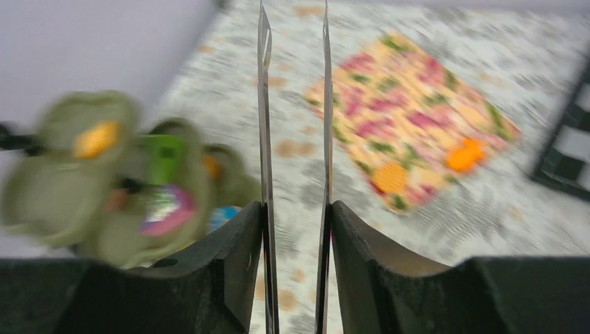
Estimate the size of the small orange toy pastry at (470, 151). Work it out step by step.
Physical size: about 5.9 cm
Opposite edges: (452, 169), (481, 142)
Size in pixels = sqrt((481 - 452)^2 + (169 - 142)^2) = 40 px
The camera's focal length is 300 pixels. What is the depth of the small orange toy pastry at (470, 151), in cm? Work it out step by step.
Depth = focal length * physical size / size in pixels = 300 * 5.9 / 40 = 44.2 cm
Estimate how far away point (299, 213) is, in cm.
48.9
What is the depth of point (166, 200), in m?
0.367
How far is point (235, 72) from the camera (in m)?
0.681
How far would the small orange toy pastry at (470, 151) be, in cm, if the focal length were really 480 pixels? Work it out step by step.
Depth = focal length * physical size / size in pixels = 480 * 5.9 / 40 = 70.8 cm
